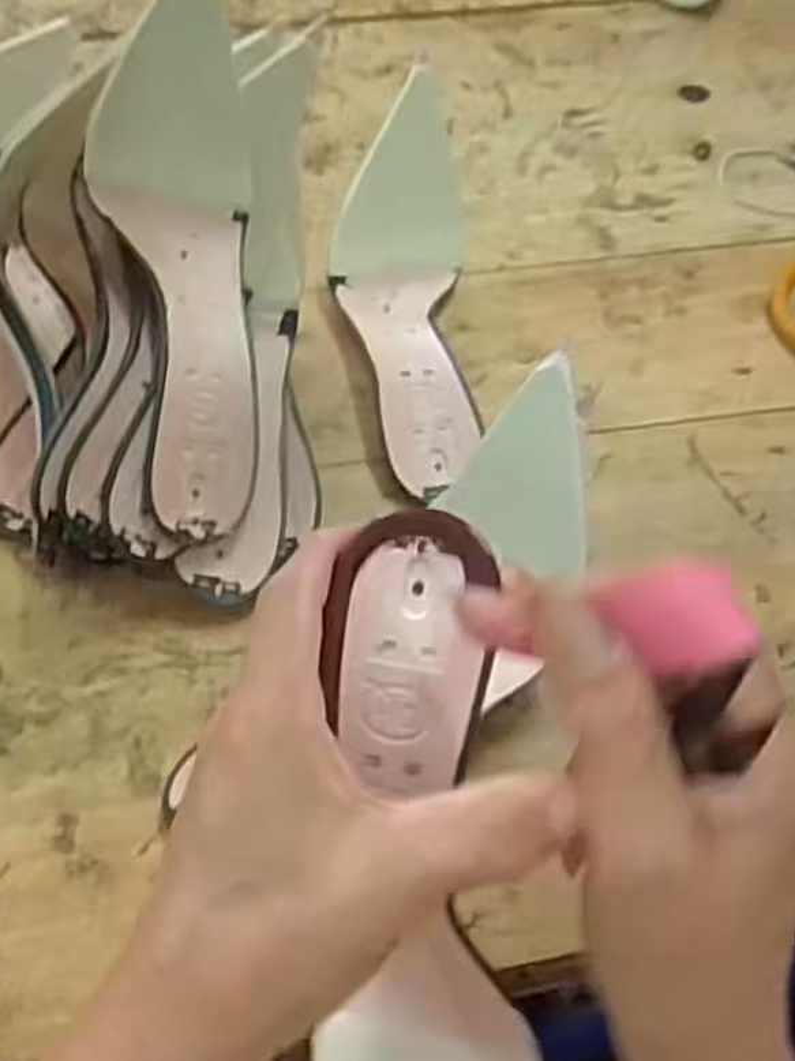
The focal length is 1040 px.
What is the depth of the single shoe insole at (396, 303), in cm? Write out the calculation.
Edge pixels: (412, 67), (445, 488)
Actual size ≈ 21.2 cm
Apparent size = √((445 - 412)² + (488 - 67)²) = 422 px
Distance from the camera = focal length × actual size / apparent size = 1040 × 21.2 / 422 = 52.2 cm
